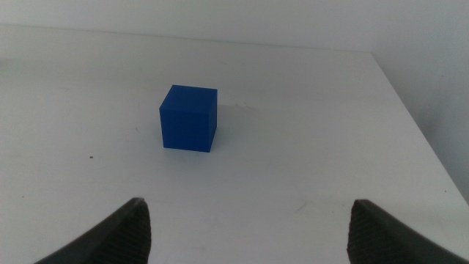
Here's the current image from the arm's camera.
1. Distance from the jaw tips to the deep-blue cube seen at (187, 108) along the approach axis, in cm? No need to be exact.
23 centimeters
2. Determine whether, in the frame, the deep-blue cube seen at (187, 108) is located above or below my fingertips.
above
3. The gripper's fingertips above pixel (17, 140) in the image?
no
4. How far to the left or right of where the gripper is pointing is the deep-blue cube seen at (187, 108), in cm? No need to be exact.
left by 6 centimeters
